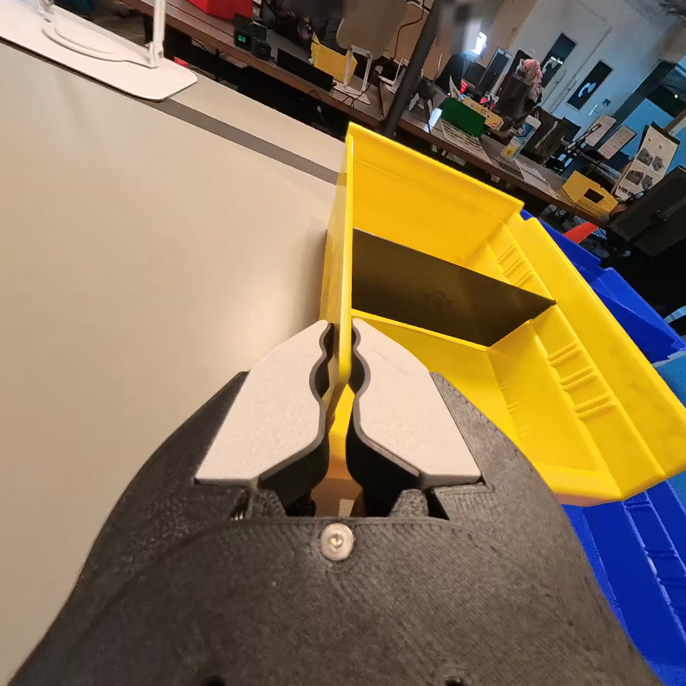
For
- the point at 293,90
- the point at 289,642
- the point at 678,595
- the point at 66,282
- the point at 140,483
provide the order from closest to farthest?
the point at 289,642 → the point at 140,483 → the point at 66,282 → the point at 678,595 → the point at 293,90

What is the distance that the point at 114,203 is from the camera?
9.53 inches

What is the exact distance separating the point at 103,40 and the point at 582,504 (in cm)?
72.7

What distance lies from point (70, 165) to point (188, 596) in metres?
0.353

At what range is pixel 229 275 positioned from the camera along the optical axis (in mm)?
243

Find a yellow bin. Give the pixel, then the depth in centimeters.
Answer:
[464, 371], 26.7 centimeters

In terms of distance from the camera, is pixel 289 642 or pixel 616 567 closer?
pixel 289 642

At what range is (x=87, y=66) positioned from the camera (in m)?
0.347

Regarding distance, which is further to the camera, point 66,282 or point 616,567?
point 616,567

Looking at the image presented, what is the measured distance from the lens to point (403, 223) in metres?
0.333

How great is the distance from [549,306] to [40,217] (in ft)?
1.332

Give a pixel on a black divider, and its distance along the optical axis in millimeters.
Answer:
(437, 293), 244 millimeters

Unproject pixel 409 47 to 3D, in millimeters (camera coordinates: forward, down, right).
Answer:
(1522, -1564, 352)

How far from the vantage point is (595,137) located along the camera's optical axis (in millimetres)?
3803

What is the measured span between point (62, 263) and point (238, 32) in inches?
64.19

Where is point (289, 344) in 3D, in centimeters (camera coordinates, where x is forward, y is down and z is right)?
(10.8, 0.1, -2.0)

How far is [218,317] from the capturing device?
0.705 ft

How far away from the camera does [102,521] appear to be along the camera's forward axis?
5.12 inches

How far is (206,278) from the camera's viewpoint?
0.762 feet
